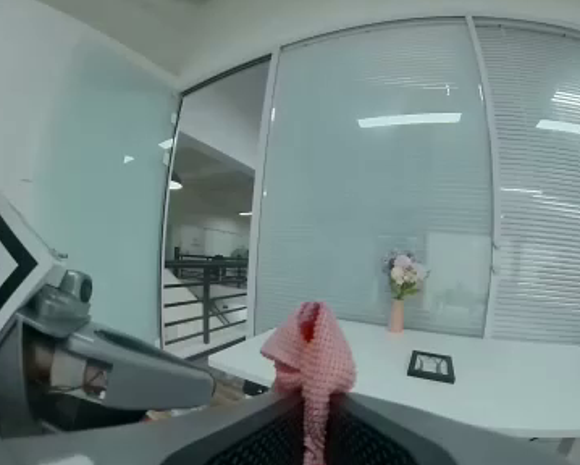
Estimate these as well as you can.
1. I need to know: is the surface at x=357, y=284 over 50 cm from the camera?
Yes.
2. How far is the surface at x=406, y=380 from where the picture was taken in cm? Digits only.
45
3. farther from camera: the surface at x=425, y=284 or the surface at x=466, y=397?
surface at x=425, y=284
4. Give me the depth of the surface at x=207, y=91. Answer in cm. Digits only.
186
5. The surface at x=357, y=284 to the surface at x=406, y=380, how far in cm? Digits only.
56
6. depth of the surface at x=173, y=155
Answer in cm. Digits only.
187
